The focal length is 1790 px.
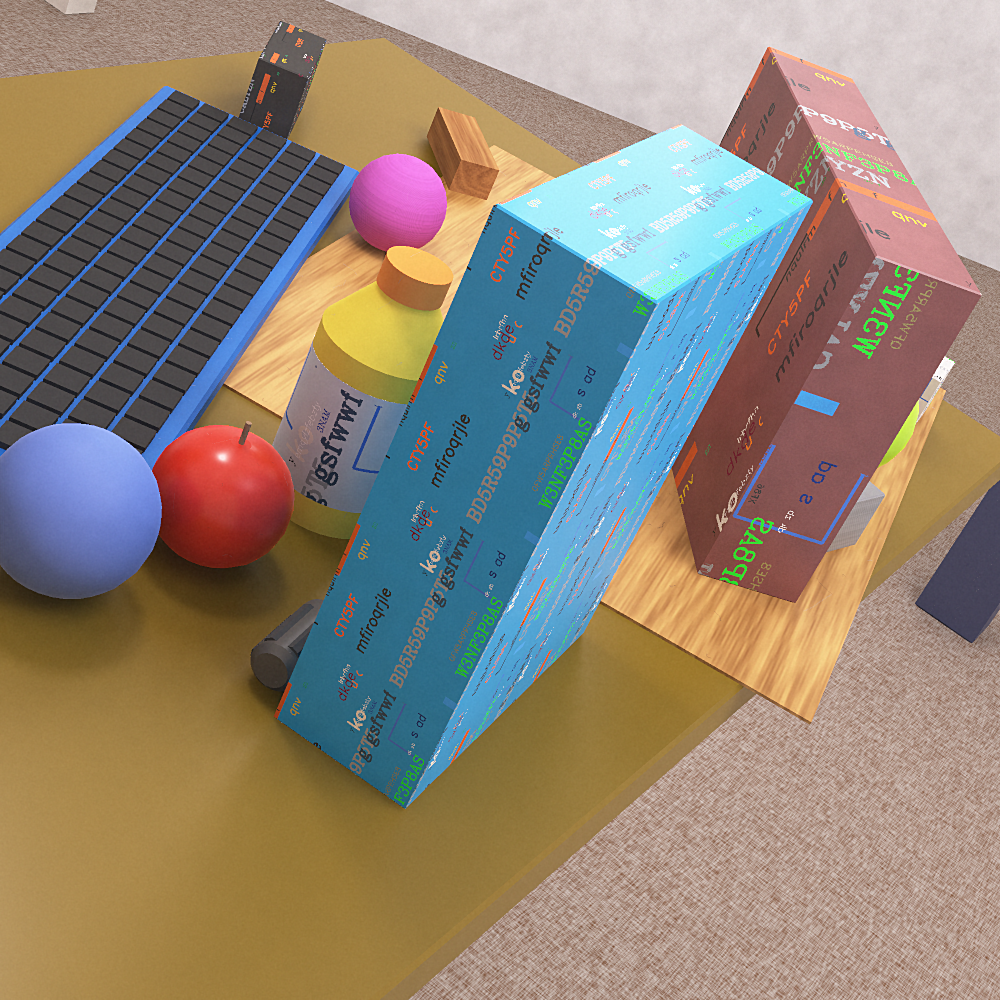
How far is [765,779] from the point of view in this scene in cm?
203.1

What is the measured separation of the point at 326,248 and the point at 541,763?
40.7 centimetres

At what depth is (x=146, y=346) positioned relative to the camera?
830mm

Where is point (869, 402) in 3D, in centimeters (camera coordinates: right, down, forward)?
(17.3, -4.6, 83.7)

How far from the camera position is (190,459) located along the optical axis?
28.05 inches

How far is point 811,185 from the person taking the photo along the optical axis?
2.926ft

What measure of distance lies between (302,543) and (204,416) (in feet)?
0.306

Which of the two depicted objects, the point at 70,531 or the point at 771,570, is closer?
the point at 70,531

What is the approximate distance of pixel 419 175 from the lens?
1018 mm

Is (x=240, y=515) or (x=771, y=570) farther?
(x=771, y=570)

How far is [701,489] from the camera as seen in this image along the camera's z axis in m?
0.915

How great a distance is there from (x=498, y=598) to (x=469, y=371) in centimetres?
8.1

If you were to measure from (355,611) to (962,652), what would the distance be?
1.933 m

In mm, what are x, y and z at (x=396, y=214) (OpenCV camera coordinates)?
(-59, -161, 1013)

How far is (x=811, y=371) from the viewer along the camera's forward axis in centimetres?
82.5

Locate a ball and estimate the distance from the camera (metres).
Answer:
(75,511), 0.648 metres

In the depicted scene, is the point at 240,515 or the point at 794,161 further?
the point at 794,161

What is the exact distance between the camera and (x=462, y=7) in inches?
142.21
